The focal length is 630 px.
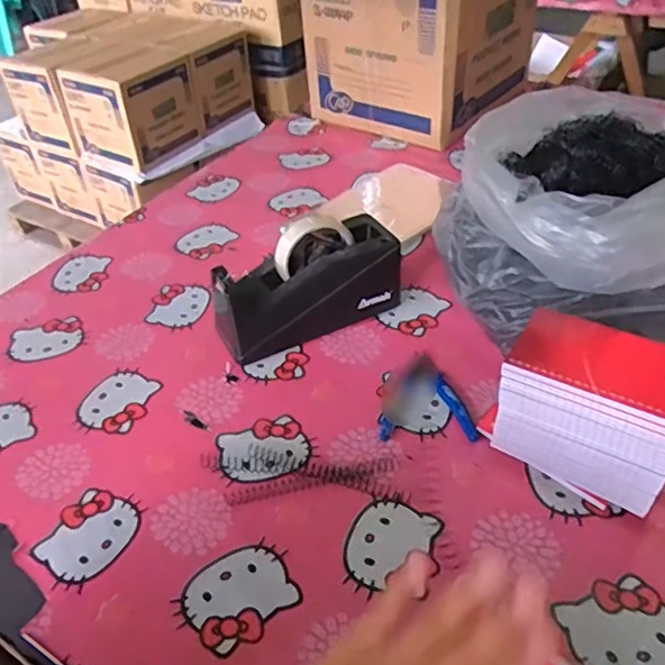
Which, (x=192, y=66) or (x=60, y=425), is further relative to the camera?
(x=192, y=66)

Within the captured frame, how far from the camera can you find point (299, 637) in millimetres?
454

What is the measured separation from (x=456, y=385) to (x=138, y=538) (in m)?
0.331

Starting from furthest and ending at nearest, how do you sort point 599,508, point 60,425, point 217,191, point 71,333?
point 217,191
point 71,333
point 60,425
point 599,508

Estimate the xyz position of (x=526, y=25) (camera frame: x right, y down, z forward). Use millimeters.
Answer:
(342, -542, 1115)

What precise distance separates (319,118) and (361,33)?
201 mm

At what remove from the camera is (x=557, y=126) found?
2.244 ft

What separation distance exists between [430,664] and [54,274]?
72.1 cm

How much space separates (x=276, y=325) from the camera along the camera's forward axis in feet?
2.186

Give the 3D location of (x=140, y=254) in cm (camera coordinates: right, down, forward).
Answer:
(-26.4, -10.8, 87.2)

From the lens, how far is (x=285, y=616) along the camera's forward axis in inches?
18.42

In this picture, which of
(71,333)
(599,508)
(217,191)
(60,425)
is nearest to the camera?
(599,508)

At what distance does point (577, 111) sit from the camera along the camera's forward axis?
68.7 centimetres

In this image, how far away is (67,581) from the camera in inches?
19.70

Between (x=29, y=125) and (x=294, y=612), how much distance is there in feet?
8.411

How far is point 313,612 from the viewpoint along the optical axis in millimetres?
467

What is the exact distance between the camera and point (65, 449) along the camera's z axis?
1.980 ft

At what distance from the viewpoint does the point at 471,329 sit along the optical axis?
2.285 ft

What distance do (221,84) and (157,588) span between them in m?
2.346

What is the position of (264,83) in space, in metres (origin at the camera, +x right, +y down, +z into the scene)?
(-0.295, -1.082, 2.746)

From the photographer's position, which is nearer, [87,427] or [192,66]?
[87,427]

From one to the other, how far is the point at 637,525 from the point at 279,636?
29.4 centimetres

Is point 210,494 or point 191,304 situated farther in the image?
point 191,304
